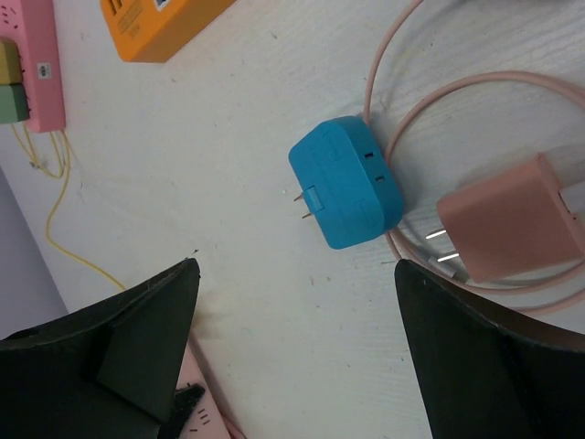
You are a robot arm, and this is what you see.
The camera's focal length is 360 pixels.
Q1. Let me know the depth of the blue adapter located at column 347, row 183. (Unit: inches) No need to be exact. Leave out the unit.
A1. 7

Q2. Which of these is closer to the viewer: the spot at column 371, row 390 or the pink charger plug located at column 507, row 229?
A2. pink charger plug located at column 507, row 229

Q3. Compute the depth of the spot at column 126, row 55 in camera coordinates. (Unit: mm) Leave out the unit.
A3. 250

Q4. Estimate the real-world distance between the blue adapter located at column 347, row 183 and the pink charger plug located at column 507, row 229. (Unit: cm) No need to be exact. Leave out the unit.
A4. 7

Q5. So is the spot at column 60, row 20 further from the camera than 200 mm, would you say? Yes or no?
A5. yes

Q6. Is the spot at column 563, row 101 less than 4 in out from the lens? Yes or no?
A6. no

